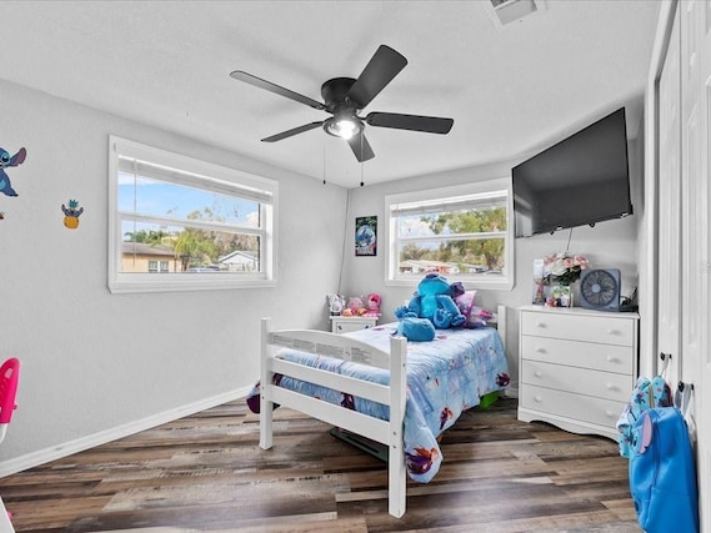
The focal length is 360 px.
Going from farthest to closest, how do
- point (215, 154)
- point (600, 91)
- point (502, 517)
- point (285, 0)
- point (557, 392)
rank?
point (215, 154) > point (557, 392) > point (600, 91) > point (502, 517) > point (285, 0)

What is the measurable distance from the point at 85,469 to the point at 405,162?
3.26 m

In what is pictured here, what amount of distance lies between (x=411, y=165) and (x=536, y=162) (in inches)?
45.7

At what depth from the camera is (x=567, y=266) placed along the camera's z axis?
112 inches

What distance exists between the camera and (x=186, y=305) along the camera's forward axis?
2902mm

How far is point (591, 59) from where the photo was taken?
5.82 ft

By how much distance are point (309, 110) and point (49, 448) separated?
2.61 metres

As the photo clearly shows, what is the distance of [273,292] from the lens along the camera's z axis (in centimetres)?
357

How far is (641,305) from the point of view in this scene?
2283 mm

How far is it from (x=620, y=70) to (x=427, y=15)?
1140mm

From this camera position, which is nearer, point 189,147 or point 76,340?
point 76,340

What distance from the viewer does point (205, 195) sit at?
122 inches

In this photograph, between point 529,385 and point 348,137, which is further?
point 529,385

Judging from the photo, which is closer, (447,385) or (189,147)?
(447,385)

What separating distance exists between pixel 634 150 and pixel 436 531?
2.91 metres

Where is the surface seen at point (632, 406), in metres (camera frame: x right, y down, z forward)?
(1.03, 0.52, 1.32)

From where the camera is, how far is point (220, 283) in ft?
10.2

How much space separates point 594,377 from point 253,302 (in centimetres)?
280

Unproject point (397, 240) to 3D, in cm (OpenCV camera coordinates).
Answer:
(49, -30, 414)

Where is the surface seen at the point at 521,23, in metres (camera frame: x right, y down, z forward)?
(0.71, -1.04, 1.53)

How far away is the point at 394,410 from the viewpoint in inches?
69.0

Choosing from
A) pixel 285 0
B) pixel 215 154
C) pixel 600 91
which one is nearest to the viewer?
pixel 285 0

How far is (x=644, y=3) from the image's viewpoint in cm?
140
